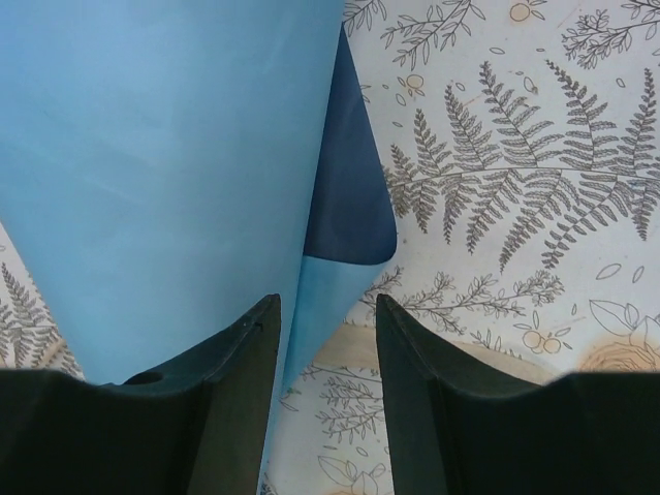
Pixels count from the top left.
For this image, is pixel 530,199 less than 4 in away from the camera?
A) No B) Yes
A)
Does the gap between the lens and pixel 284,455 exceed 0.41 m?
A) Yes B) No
B)
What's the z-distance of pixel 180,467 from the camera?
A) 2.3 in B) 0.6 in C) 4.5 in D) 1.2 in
A)
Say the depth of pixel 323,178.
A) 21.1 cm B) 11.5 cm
A)
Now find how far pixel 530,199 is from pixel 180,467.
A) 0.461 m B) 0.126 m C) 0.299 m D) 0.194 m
D)
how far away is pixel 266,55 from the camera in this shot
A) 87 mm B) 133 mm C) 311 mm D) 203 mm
B)
